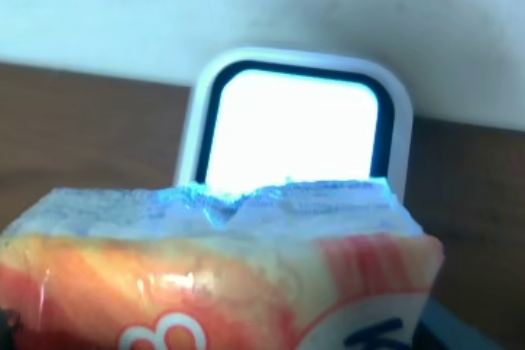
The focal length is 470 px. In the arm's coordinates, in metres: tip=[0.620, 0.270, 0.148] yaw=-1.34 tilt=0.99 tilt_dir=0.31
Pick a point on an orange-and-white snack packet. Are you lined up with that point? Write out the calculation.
Orange-and-white snack packet: at (219, 300)
Spot straight below the gripper: (198, 309)
Error right in the image: about 0.007 m
Error up in the image: about -0.006 m
Image right, in the arm's axes = (cos(yaw), sin(yaw)) = (cos(-1.34), sin(-1.34)) = (0.229, -0.973)
Image up, in the arm's axes = (-sin(yaw), cos(yaw)) = (0.973, 0.229)
Move = error right * image right + error up * image up = 0.007 * (0.229, -0.973) + (-0.006) * (0.973, 0.229) = (-0.004, -0.008) m
Goal = tip + move = (0.620, 0.270) + (-0.004, -0.008) = (0.616, 0.262) m
Distance to move = sqrt((-0.004)^2 + (-0.008)^2) = 0.009 m
Lined up (within 0.02 m)? 0.009 < 0.02, so yes
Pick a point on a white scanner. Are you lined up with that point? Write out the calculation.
White scanner: at (298, 130)
Spot straight below the gripper: (198, 309)
Error right in the image: about 0.031 m
Error up in the image: about 0.080 m
Image right, in the arm's axes = (cos(yaw), sin(yaw)) = (cos(-1.34), sin(-1.34)) = (0.229, -0.973)
Image up, in the arm's axes = (-sin(yaw), cos(yaw)) = (0.973, 0.229)
Move = error right * image right + error up * image up = 0.031 * (0.229, -0.973) + 0.080 * (0.973, 0.229) = (0.085, -0.012) m
Goal = tip + move = (0.620, 0.270) + (0.085, -0.012) = (0.705, 0.258) m
Distance to move = sqrt(0.085^2 + (-0.012)^2) = 0.086 m
Lined up (within 0.02 m)? 0.086 >= 0.02, so no
